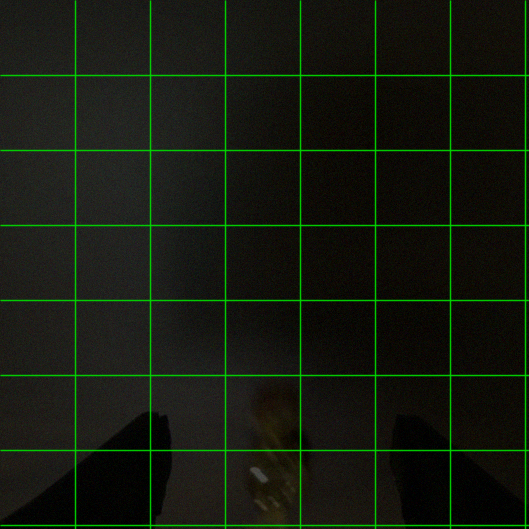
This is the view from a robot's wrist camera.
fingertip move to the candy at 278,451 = Left: 4 mm, down: 63 mm, forward: 45 mm
